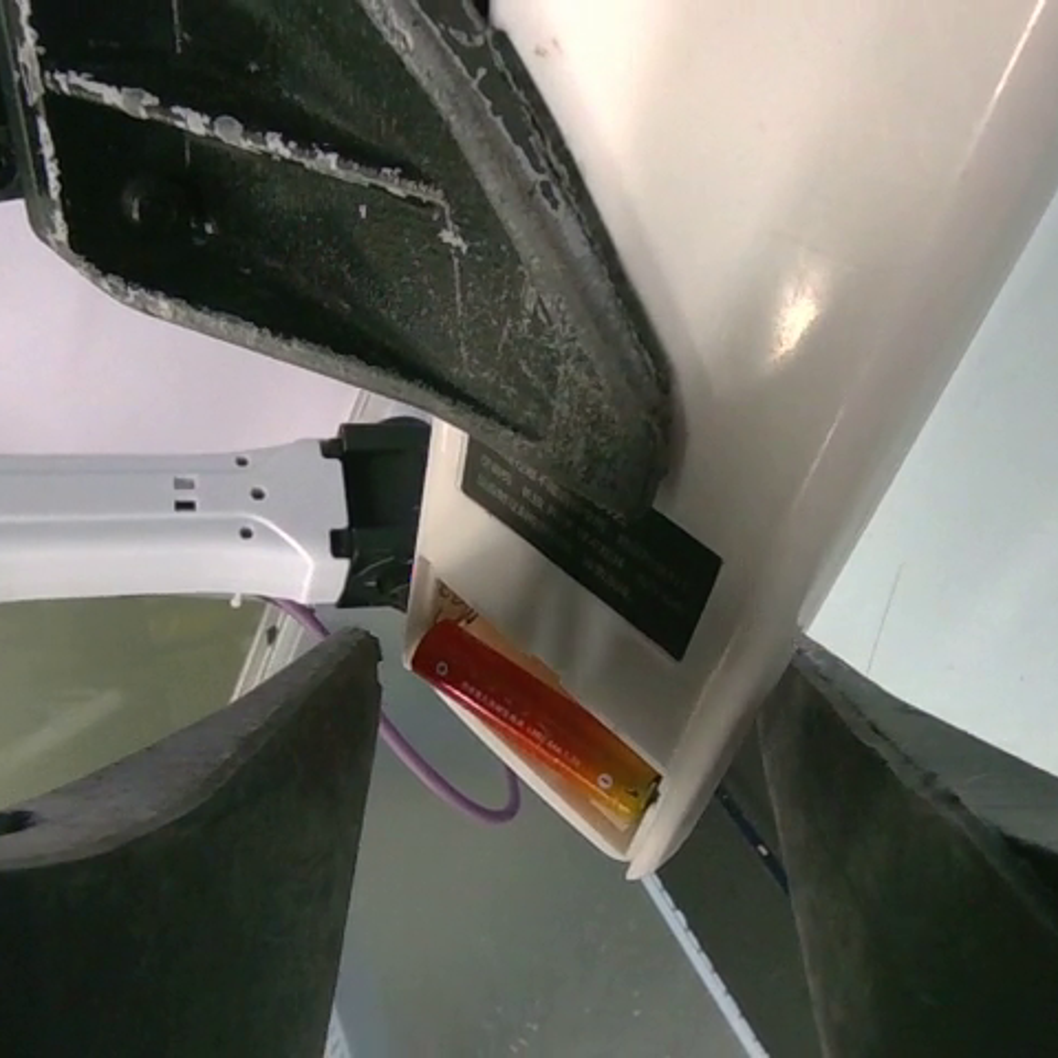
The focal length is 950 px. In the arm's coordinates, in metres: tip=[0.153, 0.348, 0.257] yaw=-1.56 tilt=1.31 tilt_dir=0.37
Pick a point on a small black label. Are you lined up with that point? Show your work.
Small black label: at (635, 560)
Spot straight below the gripper: (566, 641)
Error right in the picture ≈ 0.043 m
Error up in the picture ≈ 0.003 m
Picture right, in the arm's axes = (cos(yaw), sin(yaw)) = (cos(-1.56), sin(-1.56)) = (0.011, -1.000)
Picture up, in the arm's axes = (-sin(yaw), cos(yaw)) = (1.000, 0.011)
Move = error right × picture right + error up × picture up = 0.043 × (0.011, -1.000) + 0.003 × (1.000, 0.011) = (0.003, -0.043) m
Target = tip + move = (0.153, 0.348) + (0.003, -0.043) = (0.156, 0.305) m
Length of the move = √(0.003² + (-0.043)²) = 0.043 m
Lined up (within 0.02 m)? 0.043 ≥ 0.02, so no
